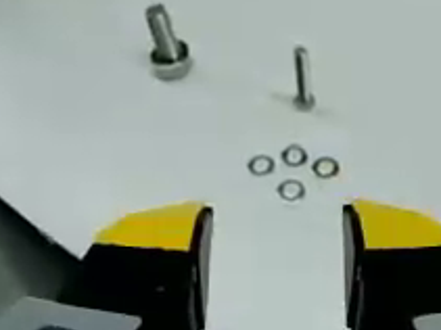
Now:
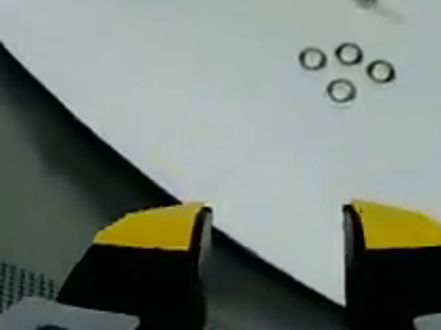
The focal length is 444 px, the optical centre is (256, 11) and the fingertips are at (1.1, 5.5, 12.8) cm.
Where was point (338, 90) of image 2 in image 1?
[288, 190]
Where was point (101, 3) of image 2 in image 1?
[62, 132]
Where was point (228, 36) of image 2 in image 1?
[181, 153]
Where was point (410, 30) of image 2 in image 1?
[350, 126]
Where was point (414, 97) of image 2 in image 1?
[360, 184]
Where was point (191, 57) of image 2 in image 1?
[149, 176]
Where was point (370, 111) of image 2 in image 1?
[320, 205]
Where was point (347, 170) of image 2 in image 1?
[305, 259]
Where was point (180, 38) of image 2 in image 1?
[138, 159]
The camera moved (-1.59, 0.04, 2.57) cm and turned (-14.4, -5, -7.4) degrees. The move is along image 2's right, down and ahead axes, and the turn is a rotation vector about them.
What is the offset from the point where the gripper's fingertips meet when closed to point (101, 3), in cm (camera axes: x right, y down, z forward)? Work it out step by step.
Match in image 1: (62, 132)
Lens distortion: too large to triangulate
Depth by eye ≈ 34.7 cm
Right of the camera ≈ -12.7 cm
Down from the camera ≈ -0.7 cm
From the fingertips = (right, down, depth) − fingertips = (-12.7, -0.7, 34.7) − (1.1, 5.5, 12.8) = (-13.8, -6.2, 21.9) cm
Would the fingertips close on that exact spot? no
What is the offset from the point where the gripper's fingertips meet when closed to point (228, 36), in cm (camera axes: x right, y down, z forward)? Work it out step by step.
Match in image 1: (181, 153)
Lens distortion: too large to triangulate
Depth by eye ≈ 31.4 cm
Right of the camera = (x − centre x) × depth / focal length = (228 − 256) × 31.4 / 444 = -2.0 cm
Down from the camera = (y − centre y) × depth / focal length = (36 − 11) × 31.4 / 444 = 1.8 cm
From the fingertips = (right, down, depth) − fingertips = (-2.0, 1.8, 31.4) − (1.1, 5.5, 12.8) = (-3.1, -3.7, 18.6) cm
Would the fingertips close on that exact spot? no
